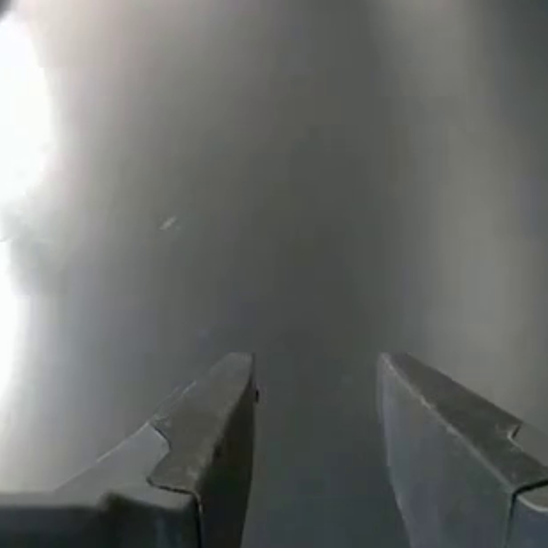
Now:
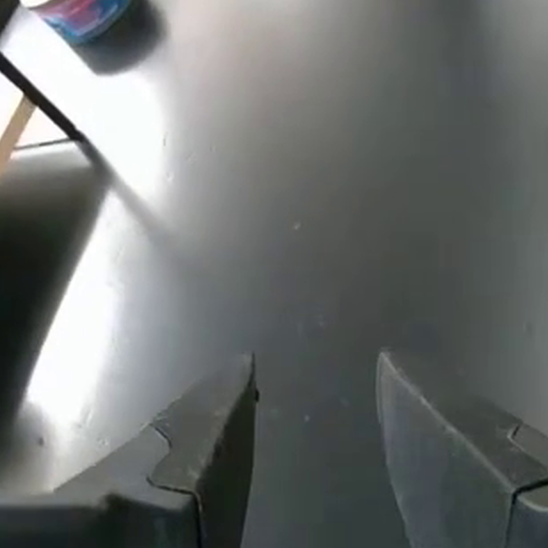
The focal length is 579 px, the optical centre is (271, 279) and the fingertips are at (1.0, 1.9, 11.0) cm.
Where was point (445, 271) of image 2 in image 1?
[337, 268]
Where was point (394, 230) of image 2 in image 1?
[278, 223]
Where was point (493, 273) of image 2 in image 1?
[387, 269]
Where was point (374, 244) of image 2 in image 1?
[259, 240]
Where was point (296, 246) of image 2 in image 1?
[176, 245]
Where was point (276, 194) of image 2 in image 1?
[150, 185]
